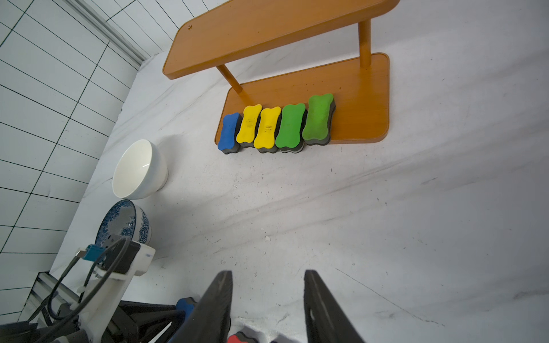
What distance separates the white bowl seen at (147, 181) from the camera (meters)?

Estimated at 0.366m.

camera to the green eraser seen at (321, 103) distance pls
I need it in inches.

Maybe 11.0in.

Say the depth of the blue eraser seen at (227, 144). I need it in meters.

I'd say 0.338m.

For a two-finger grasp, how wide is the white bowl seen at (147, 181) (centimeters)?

I'd estimate 12.2cm.

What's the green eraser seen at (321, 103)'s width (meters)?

0.035m

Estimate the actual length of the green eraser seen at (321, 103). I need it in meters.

Roughly 0.071m at its longest.

